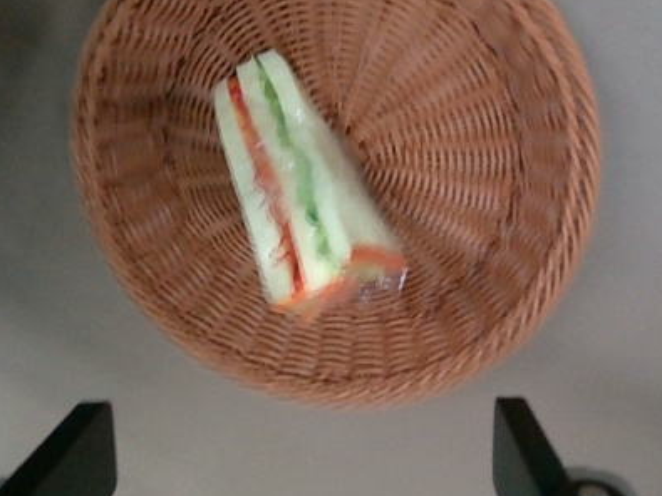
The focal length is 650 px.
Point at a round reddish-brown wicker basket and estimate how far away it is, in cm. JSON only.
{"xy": [522, 116], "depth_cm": 37.1}
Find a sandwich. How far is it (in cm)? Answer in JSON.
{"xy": [300, 193], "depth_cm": 31.3}
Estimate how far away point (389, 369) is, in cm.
39.9
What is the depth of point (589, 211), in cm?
34.4
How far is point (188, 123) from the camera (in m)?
0.402
